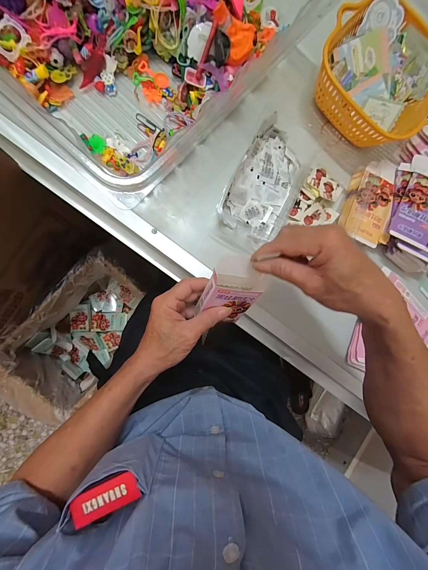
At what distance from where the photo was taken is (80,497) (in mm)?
207

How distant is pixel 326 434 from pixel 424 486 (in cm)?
109.9

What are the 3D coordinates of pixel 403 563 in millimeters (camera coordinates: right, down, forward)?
(139, 204, 186)

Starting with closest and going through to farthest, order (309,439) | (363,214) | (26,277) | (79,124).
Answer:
(79,124) → (363,214) → (26,277) → (309,439)

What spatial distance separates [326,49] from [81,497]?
23.77 inches

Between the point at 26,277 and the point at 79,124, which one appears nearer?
the point at 79,124

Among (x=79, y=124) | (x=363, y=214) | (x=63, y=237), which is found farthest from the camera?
(x=63, y=237)

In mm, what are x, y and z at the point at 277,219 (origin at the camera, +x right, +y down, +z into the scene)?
(106, -109, 425)

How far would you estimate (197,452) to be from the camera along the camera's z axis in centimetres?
29.6

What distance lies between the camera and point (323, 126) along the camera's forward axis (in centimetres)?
45.8

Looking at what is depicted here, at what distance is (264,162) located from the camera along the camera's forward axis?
396 mm

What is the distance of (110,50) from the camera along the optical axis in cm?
37.0

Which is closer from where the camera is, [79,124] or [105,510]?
[105,510]

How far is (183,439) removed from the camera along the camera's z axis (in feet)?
1.02

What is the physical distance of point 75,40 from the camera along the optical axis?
14.02 inches

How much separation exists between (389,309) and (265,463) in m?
0.22

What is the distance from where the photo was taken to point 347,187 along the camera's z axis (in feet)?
1.50

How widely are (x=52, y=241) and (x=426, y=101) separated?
2.732 ft

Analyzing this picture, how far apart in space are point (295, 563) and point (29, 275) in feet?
2.33

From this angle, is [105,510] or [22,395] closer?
[105,510]

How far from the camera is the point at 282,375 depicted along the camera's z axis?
21.41 inches

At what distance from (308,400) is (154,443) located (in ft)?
3.55

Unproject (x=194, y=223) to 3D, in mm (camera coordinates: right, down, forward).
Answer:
(-31, -100, 410)
